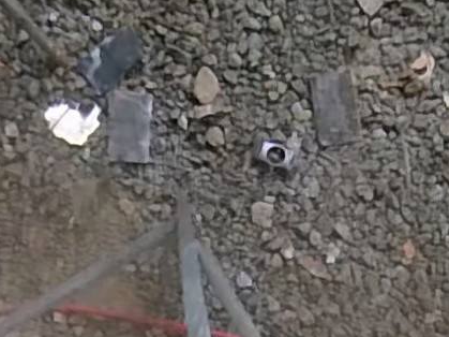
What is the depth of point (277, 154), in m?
1.106
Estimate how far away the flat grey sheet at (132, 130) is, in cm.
114.6
